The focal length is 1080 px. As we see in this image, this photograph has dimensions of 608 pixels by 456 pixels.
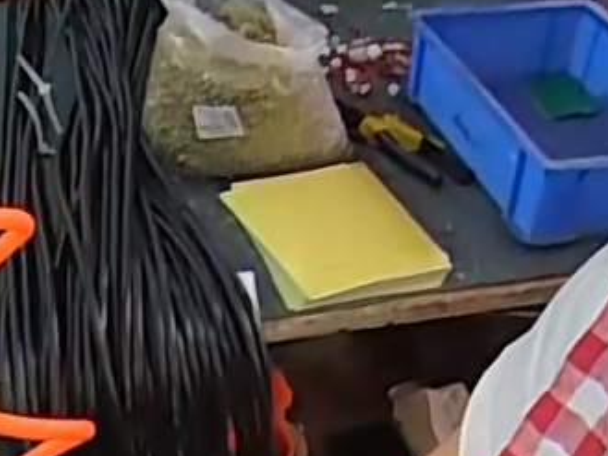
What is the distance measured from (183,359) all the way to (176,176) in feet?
0.634

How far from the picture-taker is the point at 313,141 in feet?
3.123

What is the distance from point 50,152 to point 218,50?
0.210 meters

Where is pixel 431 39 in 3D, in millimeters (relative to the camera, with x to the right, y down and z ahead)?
(126, -187, 1085)

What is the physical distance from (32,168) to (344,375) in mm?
472

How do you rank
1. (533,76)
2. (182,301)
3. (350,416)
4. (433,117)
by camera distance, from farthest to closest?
(350,416), (533,76), (433,117), (182,301)

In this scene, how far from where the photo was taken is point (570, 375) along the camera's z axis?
0.300 metres

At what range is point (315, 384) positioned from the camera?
126.4 cm

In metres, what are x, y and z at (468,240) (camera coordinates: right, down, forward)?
(0.134, 0.011, 0.890)

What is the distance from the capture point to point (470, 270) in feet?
2.867

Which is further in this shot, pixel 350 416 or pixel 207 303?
pixel 350 416

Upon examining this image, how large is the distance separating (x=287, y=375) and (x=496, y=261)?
41.7 cm

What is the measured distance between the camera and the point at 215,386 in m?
0.871

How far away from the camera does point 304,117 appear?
0.926 metres

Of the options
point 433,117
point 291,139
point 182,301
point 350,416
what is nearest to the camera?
point 182,301

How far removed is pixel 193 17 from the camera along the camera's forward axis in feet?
2.919

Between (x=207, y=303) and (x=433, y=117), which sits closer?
(x=207, y=303)

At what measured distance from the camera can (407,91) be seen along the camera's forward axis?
1.094 metres

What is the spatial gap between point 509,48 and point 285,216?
362mm

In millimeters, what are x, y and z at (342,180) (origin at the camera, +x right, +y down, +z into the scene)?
(33, -42, 941)

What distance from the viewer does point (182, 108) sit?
93.2 centimetres

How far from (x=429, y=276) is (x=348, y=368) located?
1.463 ft

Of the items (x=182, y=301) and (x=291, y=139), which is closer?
(x=182, y=301)
